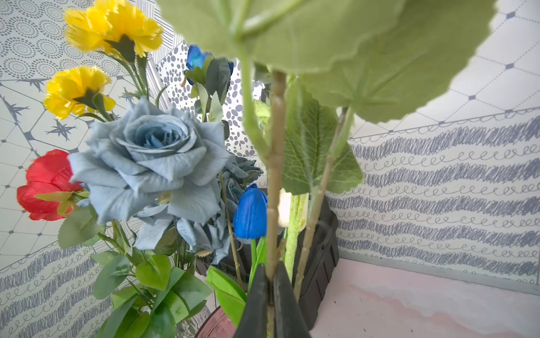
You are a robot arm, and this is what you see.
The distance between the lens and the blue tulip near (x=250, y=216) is 0.16 m.
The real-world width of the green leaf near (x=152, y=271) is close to 0.04 m.
